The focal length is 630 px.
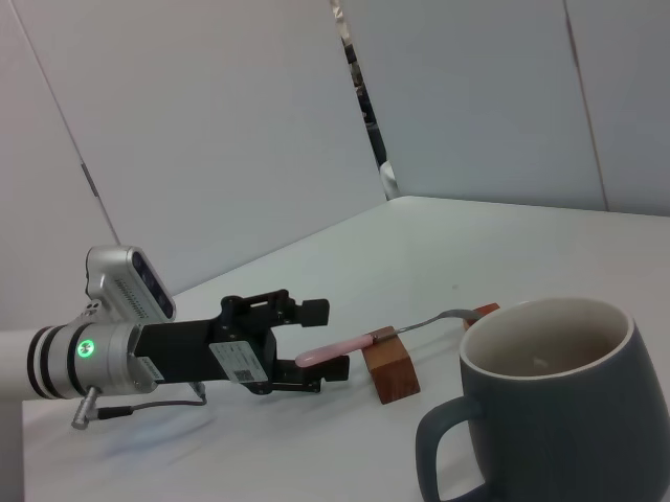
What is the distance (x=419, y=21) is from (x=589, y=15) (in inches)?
10.30

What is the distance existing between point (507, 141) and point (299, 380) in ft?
1.439

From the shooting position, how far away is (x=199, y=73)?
85.8 cm

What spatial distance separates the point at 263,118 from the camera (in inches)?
35.65

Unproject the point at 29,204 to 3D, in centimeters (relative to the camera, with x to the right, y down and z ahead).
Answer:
(-38.7, -6.0, 79.3)

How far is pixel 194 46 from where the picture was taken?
85.1 cm

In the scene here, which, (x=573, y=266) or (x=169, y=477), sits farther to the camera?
(x=573, y=266)

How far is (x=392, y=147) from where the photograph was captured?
0.996 m

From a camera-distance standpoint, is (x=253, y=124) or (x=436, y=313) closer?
(x=436, y=313)

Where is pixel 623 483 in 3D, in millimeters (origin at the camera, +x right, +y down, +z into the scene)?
(126, 104, 288)

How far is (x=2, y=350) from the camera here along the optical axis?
19.22 inches

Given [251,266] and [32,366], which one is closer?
[32,366]

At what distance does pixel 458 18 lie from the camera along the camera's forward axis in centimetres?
76.3

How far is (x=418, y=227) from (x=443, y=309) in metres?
0.273

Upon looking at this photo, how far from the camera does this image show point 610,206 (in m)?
0.689

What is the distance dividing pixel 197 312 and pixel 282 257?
16.2cm

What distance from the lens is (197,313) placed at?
0.772m

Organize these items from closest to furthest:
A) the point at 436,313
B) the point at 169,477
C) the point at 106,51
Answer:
the point at 169,477 < the point at 436,313 < the point at 106,51

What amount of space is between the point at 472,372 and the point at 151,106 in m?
0.676

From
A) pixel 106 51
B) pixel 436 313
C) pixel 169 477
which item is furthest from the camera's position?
pixel 106 51

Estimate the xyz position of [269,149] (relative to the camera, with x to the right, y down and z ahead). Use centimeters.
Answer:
(-10.5, -15.0, 91.6)

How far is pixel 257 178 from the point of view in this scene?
3.000 feet

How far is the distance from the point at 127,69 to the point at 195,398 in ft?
1.552
